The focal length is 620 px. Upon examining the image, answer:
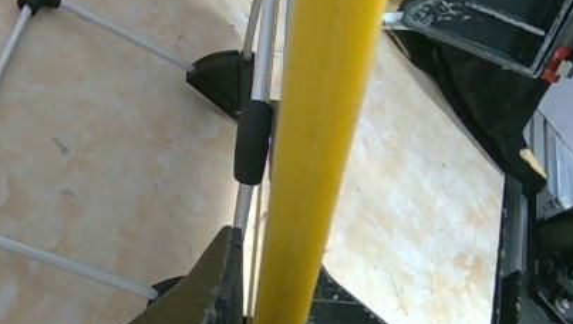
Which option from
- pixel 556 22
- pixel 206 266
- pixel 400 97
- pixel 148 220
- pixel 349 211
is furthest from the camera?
pixel 400 97

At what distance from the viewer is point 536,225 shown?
633 millimetres

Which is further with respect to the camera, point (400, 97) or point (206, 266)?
point (400, 97)

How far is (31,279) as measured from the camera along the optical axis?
247 mm

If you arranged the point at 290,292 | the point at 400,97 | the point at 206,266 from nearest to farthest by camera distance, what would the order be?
the point at 290,292 < the point at 206,266 < the point at 400,97

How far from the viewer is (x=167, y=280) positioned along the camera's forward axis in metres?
0.291

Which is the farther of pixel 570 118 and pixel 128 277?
pixel 570 118

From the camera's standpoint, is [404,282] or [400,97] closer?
[404,282]

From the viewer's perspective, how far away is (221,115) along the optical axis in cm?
38.6

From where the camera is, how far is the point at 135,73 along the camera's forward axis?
353 millimetres

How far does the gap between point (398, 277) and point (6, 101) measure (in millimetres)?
278

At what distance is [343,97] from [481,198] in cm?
57.5

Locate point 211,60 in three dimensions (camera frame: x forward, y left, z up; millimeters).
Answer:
(367, 46, 61)

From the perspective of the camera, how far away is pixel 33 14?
1.049ft

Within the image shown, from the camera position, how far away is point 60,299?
9.90 inches

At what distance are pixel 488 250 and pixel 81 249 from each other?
390 millimetres

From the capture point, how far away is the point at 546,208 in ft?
2.229

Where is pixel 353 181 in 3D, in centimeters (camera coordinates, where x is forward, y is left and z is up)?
(45.3, -4.8, -1.4)

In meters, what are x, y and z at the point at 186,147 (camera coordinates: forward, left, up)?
(0.352, 0.058, 0.009)

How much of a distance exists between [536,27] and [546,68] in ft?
0.078

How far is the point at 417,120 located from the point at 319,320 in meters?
0.514

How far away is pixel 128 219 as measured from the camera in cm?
29.7

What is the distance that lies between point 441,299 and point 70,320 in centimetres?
28.9
